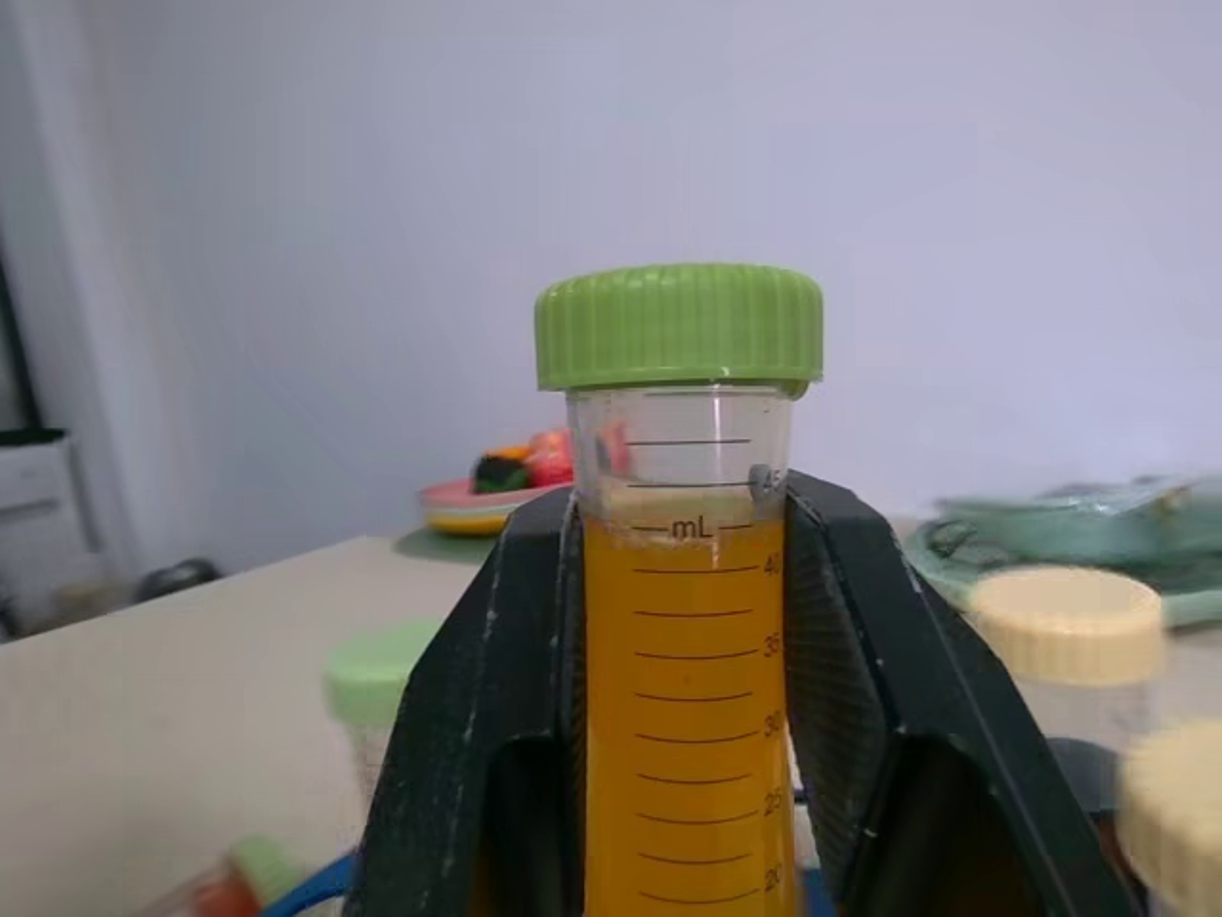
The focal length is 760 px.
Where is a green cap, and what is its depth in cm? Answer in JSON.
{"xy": [659, 323], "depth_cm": 7.4}
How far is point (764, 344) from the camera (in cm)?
7.5
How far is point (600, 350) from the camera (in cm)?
7.7
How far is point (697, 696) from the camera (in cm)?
8.2
